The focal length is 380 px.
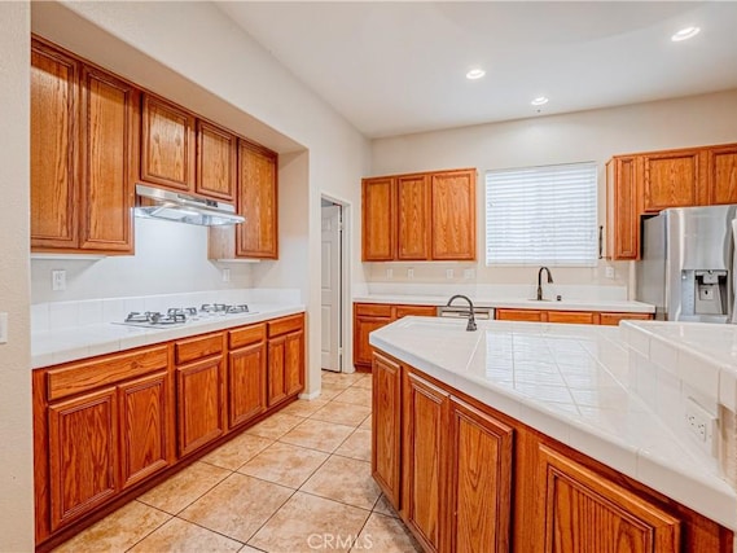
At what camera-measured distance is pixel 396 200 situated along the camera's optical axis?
15.3 ft

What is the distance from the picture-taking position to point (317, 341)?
12.1 feet

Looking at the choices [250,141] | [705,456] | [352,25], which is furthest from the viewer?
[250,141]

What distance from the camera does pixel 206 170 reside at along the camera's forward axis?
2763 millimetres

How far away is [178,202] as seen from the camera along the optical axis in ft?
7.61

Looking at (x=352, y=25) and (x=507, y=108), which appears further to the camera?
(x=507, y=108)

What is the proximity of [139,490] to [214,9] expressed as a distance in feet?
9.62

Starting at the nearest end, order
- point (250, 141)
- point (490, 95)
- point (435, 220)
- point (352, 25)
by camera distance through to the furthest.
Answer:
point (352, 25)
point (250, 141)
point (490, 95)
point (435, 220)

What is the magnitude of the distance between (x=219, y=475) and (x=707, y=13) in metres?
4.41

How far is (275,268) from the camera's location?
3642 mm

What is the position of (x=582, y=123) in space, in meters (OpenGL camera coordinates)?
(2.34, 1.68, -4.25)

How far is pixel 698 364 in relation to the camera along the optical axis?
711 mm

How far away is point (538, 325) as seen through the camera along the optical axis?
2302mm

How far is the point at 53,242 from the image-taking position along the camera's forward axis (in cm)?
182

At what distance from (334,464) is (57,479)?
143 centimetres

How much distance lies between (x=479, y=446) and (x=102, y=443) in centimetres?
176

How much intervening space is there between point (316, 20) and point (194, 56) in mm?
898

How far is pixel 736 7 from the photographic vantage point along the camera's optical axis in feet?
8.61

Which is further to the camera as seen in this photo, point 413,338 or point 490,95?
point 490,95

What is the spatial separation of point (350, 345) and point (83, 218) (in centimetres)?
306

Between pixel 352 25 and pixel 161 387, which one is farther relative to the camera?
pixel 352 25

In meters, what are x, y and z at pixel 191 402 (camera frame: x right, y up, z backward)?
(-1.11, -0.78, -2.29)

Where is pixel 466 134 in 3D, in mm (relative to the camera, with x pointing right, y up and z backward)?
(1199, 1750, -4684)
